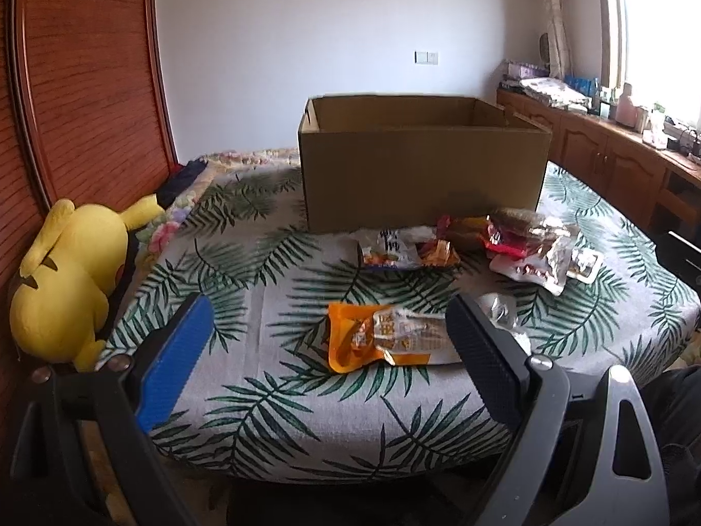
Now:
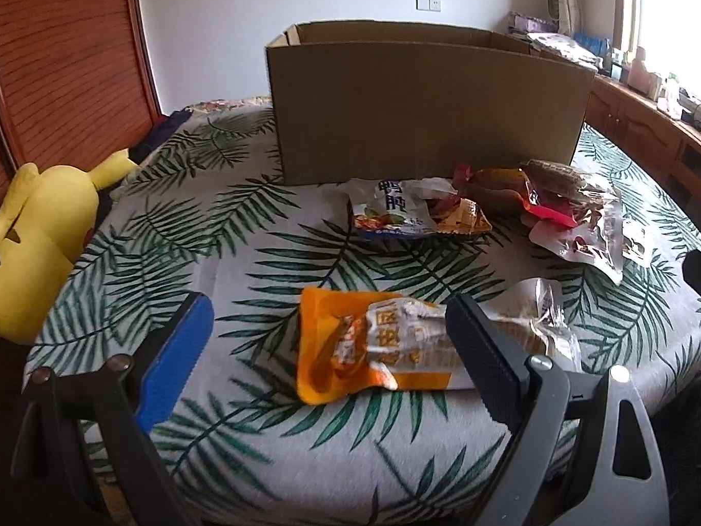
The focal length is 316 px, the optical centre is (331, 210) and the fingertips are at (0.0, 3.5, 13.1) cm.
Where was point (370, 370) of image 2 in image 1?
[376, 350]
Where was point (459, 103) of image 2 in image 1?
[440, 171]
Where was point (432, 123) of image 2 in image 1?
[420, 186]
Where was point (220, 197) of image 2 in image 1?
[258, 241]
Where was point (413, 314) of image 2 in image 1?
[403, 314]
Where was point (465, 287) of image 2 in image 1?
[442, 302]
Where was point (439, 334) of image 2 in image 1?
[421, 328]
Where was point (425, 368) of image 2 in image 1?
[413, 350]
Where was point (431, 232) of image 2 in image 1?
[418, 266]
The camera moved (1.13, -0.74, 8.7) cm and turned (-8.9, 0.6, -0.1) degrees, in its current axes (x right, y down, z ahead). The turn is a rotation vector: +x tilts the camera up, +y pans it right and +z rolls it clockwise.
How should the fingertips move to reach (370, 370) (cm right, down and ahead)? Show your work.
In image 1: (376, 350)
Lens distortion: significant, but it mostly cancels in the depth
Corrected for the turn = (376, 350) rotated by (8.9, -0.6, 0.1) degrees = (370, 295)
Disparity in y = 295 - 370 = -75 px
Pixels from centre = 295 - 210 = 85 px
Depth = (focal length × move down - pixels from centre × move ahead) / disparity = (316 × (-0.74) - 85 × 8.7) / (-75) = (-233.84 - 739.5) / (-75) = -973.34 / (-75) = 13.0 cm
Right of the camera ≈ 1.8 cm
Down from the camera ≈ 7.3 cm
Offset = (right, down, depth) - fingertips = (1.8, 7.3, 13.0) - (0.0, 3.5, 13.1) = (1.8, 3.8, -0.1) cm
If I closed now, would that point be between the fingertips? no
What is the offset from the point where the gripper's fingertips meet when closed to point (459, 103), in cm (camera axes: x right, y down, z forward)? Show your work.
In image 1: (440, 171)
Lens distortion: too large to triangulate
Depth by eye ≈ 23.0 cm
Right of the camera ≈ 10.4 cm
Down from the camera ≈ -8.6 cm
Offset = (right, down, depth) - fingertips = (10.4, -8.6, 23.0) - (0.0, 3.5, 13.1) = (10.4, -12.1, 9.9) cm
If I closed now, would that point be between the fingertips? no
